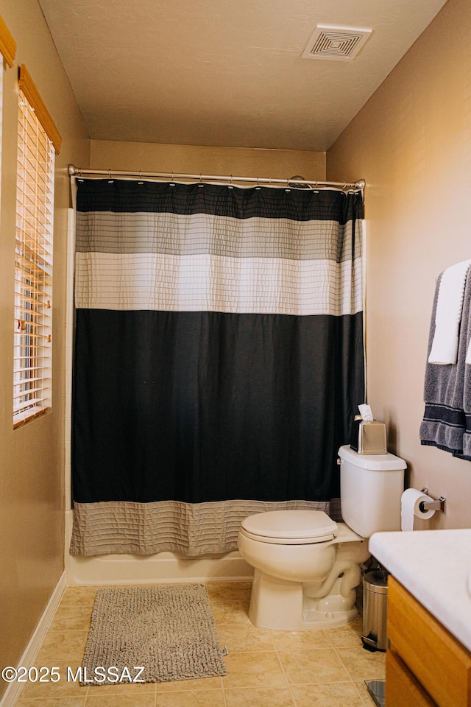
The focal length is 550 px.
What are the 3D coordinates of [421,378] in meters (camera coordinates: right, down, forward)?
(0.77, 0.11, 2.27)

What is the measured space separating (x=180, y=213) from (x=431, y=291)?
4.44 feet

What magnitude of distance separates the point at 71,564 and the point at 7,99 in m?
2.20

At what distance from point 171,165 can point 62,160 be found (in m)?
0.90

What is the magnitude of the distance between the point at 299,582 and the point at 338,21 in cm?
234

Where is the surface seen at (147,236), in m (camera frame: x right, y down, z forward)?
(-0.45, -0.61, 2.83)

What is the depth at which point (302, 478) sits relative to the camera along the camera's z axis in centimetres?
293

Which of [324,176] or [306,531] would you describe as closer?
[306,531]

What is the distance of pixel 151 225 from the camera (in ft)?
9.30

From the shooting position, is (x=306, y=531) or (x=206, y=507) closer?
(x=306, y=531)

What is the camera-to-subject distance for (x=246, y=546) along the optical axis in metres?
2.43

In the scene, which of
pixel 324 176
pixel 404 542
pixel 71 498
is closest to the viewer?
pixel 404 542

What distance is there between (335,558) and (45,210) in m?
2.01

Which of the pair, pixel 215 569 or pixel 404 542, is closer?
pixel 404 542

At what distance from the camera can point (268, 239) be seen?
9.58ft

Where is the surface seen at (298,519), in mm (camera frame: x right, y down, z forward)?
(293, 773, 2557)

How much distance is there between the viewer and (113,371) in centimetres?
281

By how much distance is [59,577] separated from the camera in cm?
271

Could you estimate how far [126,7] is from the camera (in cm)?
209

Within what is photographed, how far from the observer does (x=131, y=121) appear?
9.97 ft

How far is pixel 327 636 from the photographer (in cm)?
240

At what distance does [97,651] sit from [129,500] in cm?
76

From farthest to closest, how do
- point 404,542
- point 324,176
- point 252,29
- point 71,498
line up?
point 324,176, point 71,498, point 252,29, point 404,542
